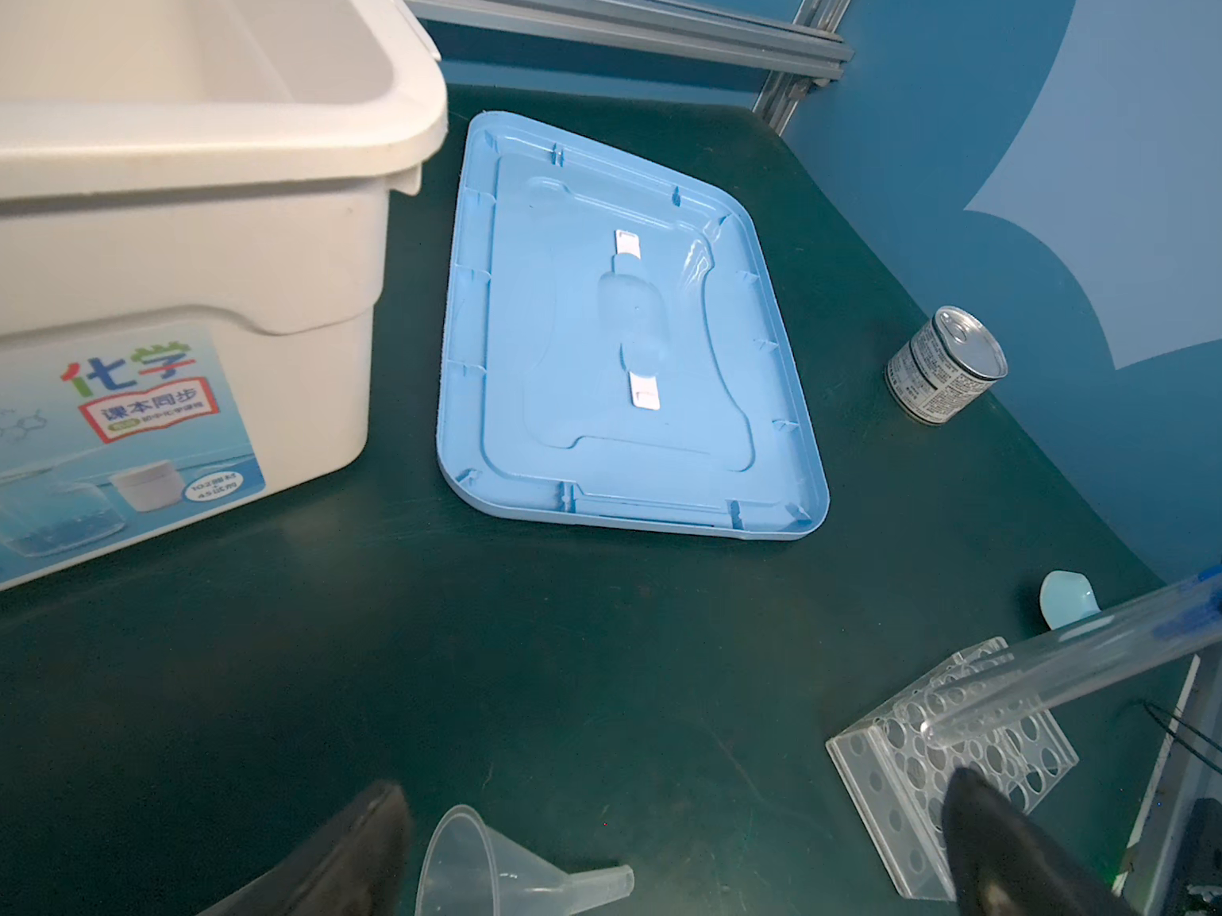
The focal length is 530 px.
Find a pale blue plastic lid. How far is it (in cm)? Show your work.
Position in the image: (575, 318)
Endpoints: (446, 310), (787, 339)
Span in pixels = sqrt((787 - 446)^2 + (339 - 310)^2) = 342 px
Real span: about 25.1 cm
Distance from the camera = focal length * real span / span in pixels = 530 * 25.1 / 342 = 38.9 cm
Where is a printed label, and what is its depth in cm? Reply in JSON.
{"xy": [82, 441], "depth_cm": 14.9}
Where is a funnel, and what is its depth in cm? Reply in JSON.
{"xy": [479, 878], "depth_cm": 20.6}
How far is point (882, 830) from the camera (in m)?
0.27
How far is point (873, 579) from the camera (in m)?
0.36
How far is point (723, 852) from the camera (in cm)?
24.5
